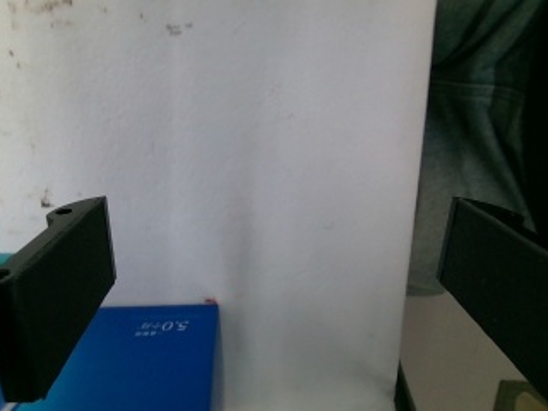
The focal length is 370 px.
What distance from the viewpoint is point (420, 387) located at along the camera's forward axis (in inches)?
44.07

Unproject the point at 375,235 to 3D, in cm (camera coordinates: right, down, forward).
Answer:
(7.3, 2.2, 27.5)

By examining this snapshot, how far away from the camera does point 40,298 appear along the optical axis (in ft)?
0.218

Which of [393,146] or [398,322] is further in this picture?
[398,322]

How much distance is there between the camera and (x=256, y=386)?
0.985 ft

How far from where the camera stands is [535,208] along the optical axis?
1.213 ft

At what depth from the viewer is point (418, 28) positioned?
241mm

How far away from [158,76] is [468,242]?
0.669 ft

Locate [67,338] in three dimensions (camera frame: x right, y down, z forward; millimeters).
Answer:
(-44, 29, 76)

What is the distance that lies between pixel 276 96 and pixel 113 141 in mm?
111

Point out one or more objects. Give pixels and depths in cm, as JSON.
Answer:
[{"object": "blue box", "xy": [139, 360], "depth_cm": 21.1}, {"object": "white sheet", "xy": [223, 129], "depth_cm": 24.5}]

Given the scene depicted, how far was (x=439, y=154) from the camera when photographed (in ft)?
1.305

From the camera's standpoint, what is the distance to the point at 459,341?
107.9cm

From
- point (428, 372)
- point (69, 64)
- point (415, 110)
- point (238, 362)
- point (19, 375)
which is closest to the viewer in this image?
point (19, 375)

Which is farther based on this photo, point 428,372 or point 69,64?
point 428,372

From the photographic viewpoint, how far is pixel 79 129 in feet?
0.770

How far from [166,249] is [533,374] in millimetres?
225

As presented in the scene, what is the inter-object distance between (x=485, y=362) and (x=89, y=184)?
48.39 inches
